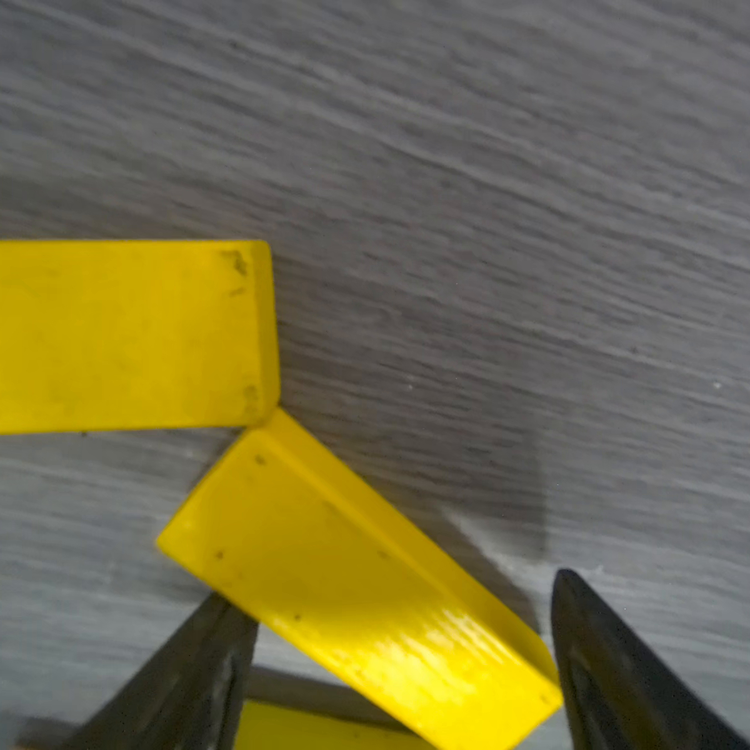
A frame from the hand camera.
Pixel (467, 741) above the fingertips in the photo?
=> no
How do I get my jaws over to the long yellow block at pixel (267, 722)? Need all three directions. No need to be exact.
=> left 3cm, down 3cm, back 1cm
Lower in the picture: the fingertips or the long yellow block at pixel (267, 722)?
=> the long yellow block at pixel (267, 722)
